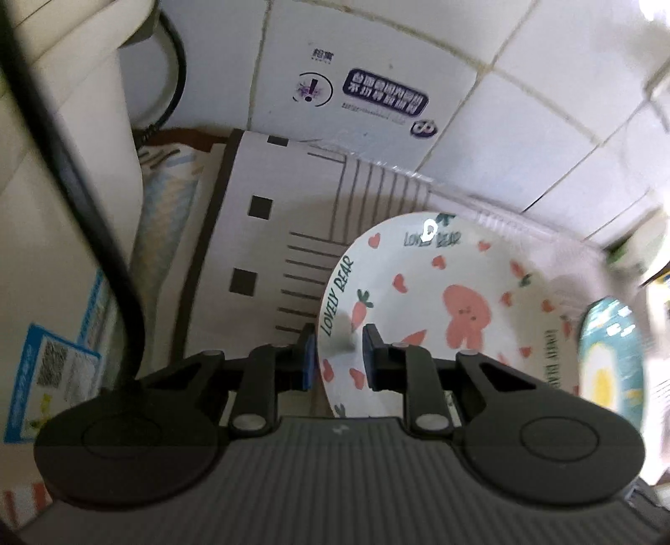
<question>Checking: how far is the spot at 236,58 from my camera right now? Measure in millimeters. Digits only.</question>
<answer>173</answer>
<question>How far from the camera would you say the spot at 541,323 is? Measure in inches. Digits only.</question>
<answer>7.6</answer>
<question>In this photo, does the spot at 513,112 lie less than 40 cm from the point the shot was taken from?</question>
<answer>Yes.</answer>
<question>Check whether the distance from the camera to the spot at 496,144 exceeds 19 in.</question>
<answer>No.</answer>
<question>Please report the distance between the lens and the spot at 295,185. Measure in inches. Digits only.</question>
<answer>8.5</answer>
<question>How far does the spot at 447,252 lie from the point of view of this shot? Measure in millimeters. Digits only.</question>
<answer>213</answer>
